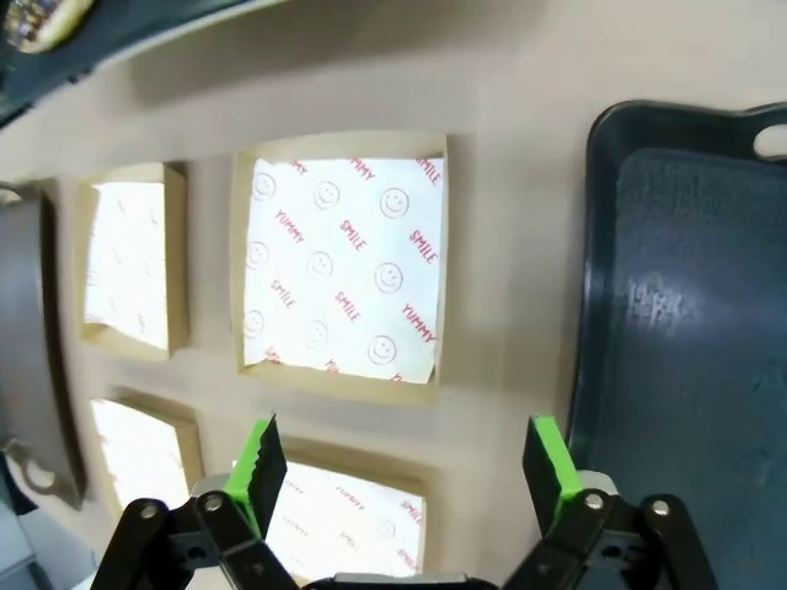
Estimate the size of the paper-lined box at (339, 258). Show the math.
True span ≈ 15.5 cm
Endpoints: (339, 133), (339, 392)
Span in pixels = 392 − 133 = 259 px
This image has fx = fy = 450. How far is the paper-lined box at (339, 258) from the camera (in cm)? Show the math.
Distance = focal length × true span ÷ span in pixels = 450 × 15.5 ÷ 259 = 26.9 cm
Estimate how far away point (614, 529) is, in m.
0.083
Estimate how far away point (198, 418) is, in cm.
33.1
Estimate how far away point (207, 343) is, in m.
0.316
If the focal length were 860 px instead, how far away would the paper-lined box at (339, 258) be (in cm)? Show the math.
Distance = focal length × true span ÷ span in pixels = 860 × 15.5 ÷ 259 = 51.5 cm
